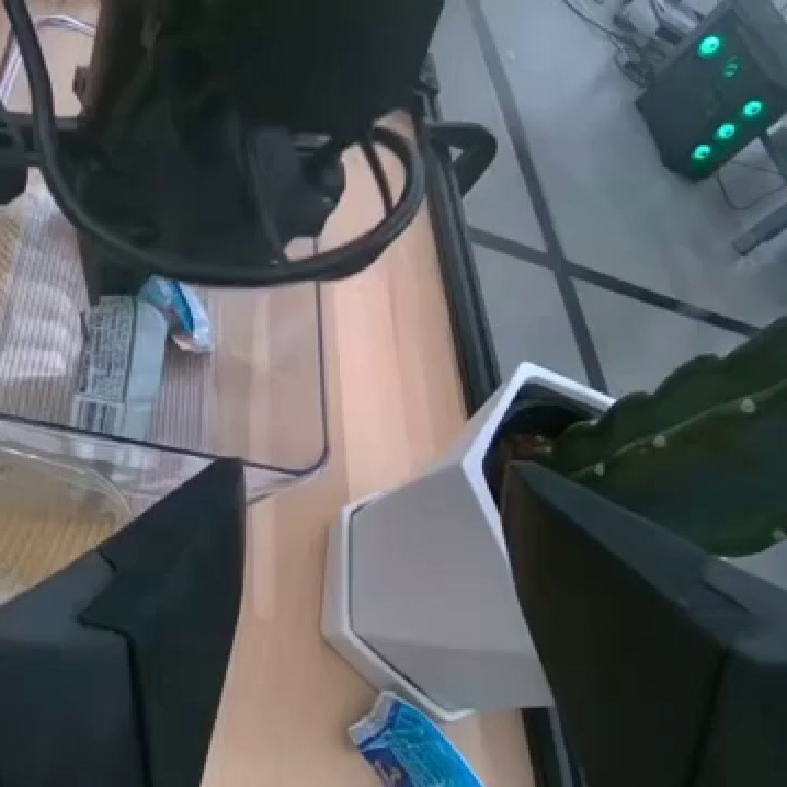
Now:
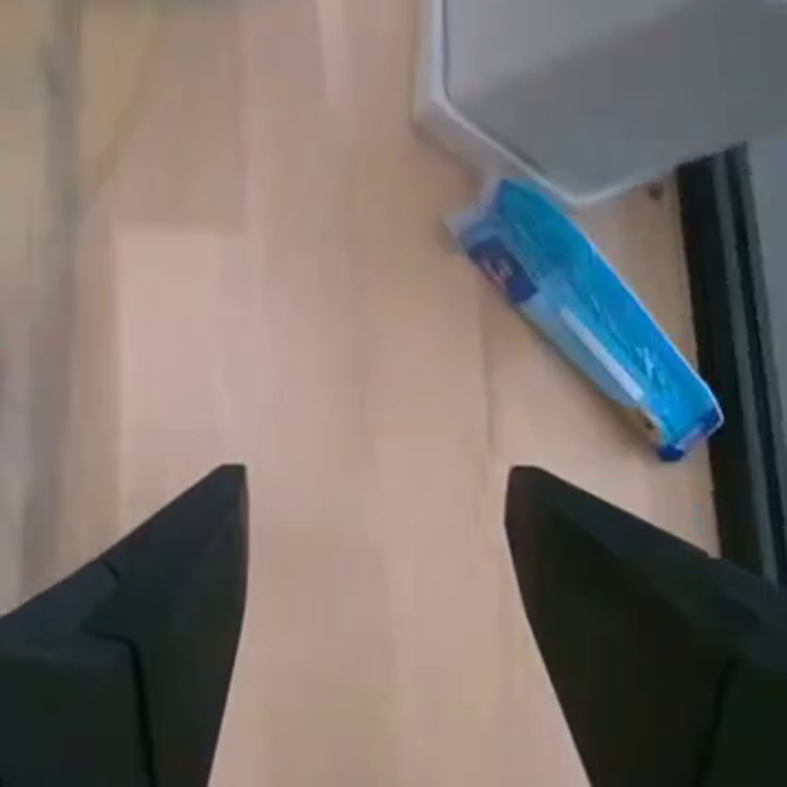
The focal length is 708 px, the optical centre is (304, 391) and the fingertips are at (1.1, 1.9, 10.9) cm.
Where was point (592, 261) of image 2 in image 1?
[466, 778]
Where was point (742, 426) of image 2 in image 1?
out of view
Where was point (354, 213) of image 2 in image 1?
[273, 720]
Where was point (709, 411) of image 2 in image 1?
out of view
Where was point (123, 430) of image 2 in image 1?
out of view
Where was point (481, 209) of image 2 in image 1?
[376, 723]
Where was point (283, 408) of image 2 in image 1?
out of view
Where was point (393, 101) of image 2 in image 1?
[306, 617]
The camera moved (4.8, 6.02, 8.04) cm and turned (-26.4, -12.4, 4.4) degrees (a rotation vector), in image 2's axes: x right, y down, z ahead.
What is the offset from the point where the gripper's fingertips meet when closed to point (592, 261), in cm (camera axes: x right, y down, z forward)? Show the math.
Same point in image 1: (466, 778)
Lens distortion: small
Without the rotation = (466, 778) rotated by (26.4, 12.4, -4.4) degrees = (625, 414)
Parallax in y = 414 - 261 = 153 px
Pixels from centre = 414 - 391 = 23 px
Depth = (focal length * move down - pixels from centre * move ahead) / parallax = (708 * 6.02 - 23 * 8.04) / 153 = (4262.16 - 184.92) / 153 = 4077.24 / 153 = 26.6 cm
Right of the camera = (x - centre x) * depth / focal length = (592 - 304) * 26.6 / 708 = 10.8 cm
Down from the camera = (y - centre y) * depth / focal length = (261 - 391) * 26.6 / 708 = -4.9 cm
From the fingertips = (right, down, depth) - fingertips = (10.8, -4.9, 26.6) - (1.1, 1.9, 10.9) = (9.7, -6.8, 15.7) cm
Is that point where the fingertips would close? no
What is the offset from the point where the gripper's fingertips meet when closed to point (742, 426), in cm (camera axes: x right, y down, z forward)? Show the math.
Same point in image 1: out of view, so can't triangulate
Depth by eye: about 28.8 cm
Right of the camera: about 18.0 cm
Down from the camera: about 1.4 cm
From the fingertips = (right, down, depth) - fingertips = (18.0, 1.4, 28.8) - (1.1, 1.9, 10.9) = (16.9, -0.5, 17.9) cm
Is that point where the fingertips would close? no
